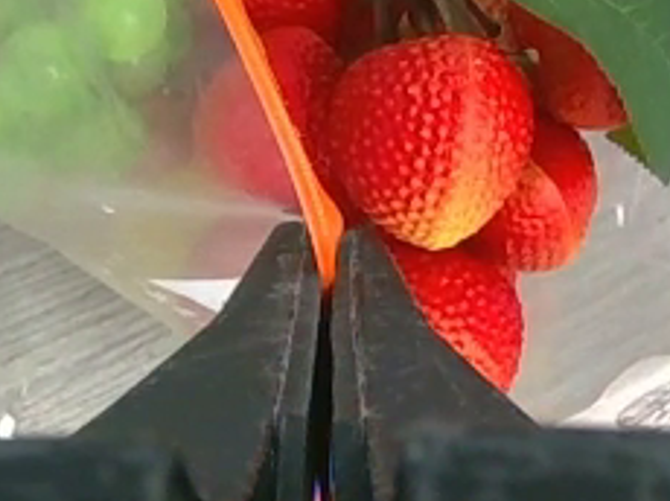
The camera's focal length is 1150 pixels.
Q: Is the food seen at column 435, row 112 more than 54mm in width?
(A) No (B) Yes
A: (A)
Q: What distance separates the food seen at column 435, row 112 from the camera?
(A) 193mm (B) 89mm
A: (A)
